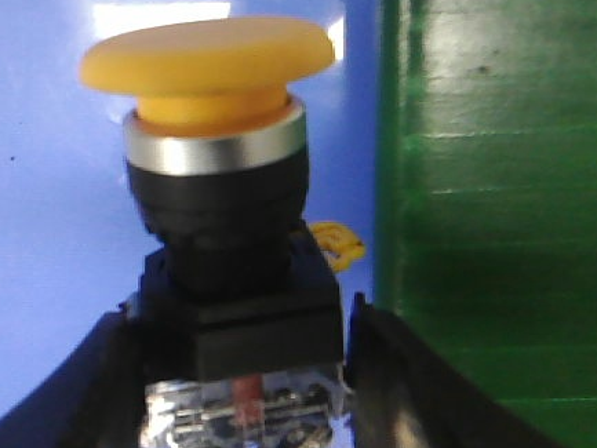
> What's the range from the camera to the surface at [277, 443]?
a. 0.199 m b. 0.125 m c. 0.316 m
b.
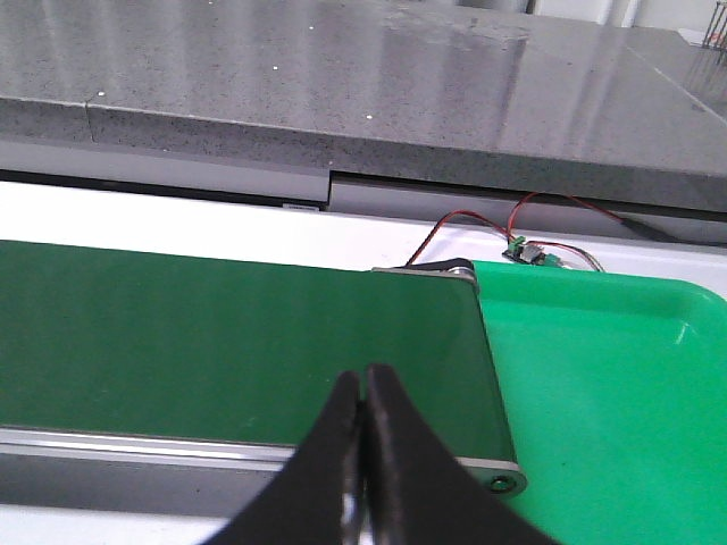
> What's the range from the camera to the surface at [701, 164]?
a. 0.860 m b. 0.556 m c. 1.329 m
b.
